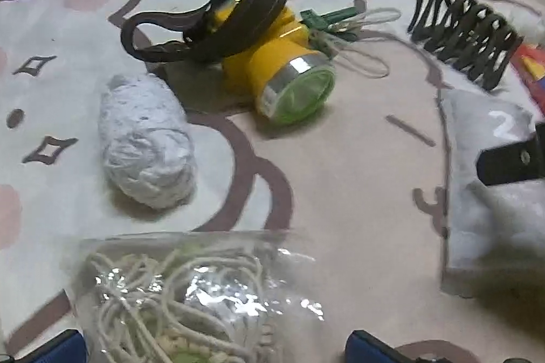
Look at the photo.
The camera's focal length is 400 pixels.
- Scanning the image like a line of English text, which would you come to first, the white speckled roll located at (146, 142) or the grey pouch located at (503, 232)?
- The white speckled roll.
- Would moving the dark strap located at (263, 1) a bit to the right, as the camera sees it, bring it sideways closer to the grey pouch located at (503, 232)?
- Yes.
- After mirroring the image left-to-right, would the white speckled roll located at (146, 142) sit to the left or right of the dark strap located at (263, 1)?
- Right.
